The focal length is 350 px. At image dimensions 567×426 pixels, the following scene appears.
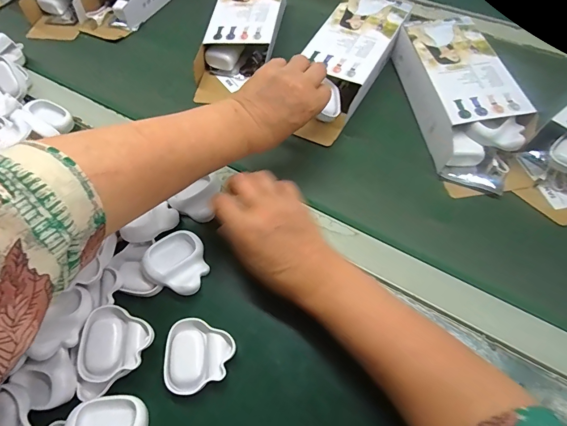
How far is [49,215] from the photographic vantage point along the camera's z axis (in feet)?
0.732

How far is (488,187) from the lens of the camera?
39.6cm

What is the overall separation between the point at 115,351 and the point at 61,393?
0.051 meters

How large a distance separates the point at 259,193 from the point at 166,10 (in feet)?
1.601

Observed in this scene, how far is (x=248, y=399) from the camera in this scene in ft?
1.026

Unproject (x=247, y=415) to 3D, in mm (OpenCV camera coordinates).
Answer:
(-31, 176, 308)

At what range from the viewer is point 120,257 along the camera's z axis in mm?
371

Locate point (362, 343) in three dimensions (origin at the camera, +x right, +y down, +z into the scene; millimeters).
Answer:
(62, 103, 277)

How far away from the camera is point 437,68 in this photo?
429 millimetres

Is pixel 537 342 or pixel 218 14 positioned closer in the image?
pixel 537 342

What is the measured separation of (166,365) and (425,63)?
1.445 ft

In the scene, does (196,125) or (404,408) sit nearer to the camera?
(404,408)

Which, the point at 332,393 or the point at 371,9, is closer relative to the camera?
the point at 332,393

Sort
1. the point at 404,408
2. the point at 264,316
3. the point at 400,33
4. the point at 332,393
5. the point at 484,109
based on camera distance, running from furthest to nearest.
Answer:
1. the point at 400,33
2. the point at 484,109
3. the point at 264,316
4. the point at 332,393
5. the point at 404,408

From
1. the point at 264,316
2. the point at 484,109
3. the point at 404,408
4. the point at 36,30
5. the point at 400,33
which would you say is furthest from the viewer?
the point at 36,30

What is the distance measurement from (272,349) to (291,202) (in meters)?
0.138

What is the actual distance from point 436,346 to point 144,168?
0.260 meters

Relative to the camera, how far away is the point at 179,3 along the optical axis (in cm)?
63.2

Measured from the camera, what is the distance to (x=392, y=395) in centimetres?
26.0

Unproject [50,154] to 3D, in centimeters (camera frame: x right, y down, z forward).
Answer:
(-15.7, -4.0, 23.7)

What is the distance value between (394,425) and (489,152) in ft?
1.029

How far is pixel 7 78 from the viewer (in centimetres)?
48.1

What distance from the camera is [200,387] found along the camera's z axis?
1.021 feet
